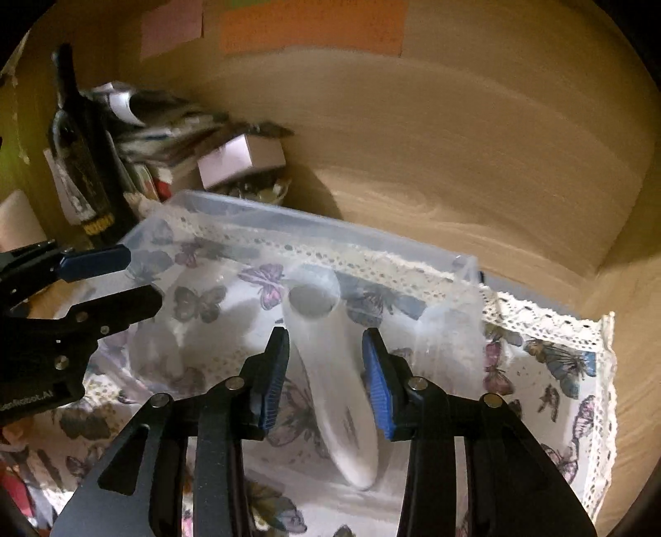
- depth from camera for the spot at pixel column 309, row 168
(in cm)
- Approximately 28.2 centimeters
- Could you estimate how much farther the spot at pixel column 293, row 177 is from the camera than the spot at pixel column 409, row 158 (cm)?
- Approximately 6.5 centimeters
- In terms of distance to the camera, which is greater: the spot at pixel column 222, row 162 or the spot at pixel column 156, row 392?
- The spot at pixel column 222, row 162
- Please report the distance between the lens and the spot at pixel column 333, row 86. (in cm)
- Approximately 20.4 centimeters
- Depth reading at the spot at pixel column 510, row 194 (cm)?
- Approximately 20.5 centimeters
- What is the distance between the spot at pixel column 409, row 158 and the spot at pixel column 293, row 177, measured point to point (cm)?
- Approximately 14.0 centimeters
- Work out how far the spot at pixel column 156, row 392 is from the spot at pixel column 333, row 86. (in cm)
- Approximately 31.4 centimeters
